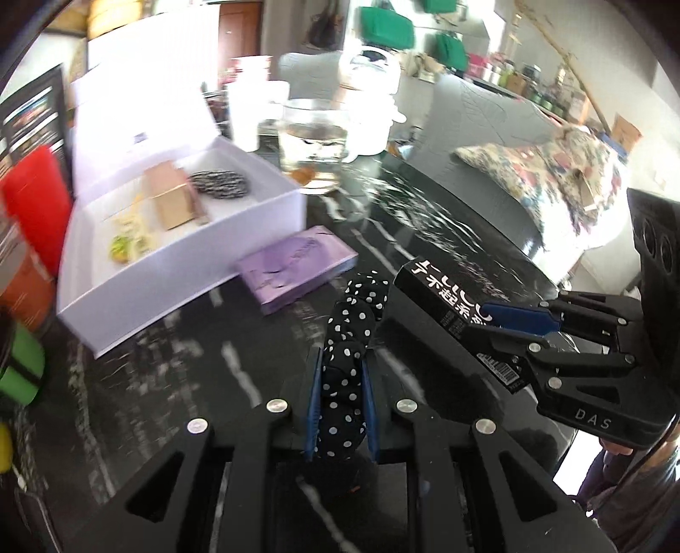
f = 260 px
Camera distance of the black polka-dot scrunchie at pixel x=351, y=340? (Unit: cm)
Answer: Roughly 11.8cm.
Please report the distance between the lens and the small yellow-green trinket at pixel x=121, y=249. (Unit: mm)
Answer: Roughly 187mm.
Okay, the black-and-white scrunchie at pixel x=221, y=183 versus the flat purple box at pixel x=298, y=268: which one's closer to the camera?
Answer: The flat purple box.
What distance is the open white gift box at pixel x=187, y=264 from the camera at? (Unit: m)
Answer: Roughly 0.168m.
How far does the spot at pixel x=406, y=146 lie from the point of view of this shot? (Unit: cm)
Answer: Roughly 169.7cm.
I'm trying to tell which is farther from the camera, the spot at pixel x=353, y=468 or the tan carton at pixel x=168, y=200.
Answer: The tan carton at pixel x=168, y=200.
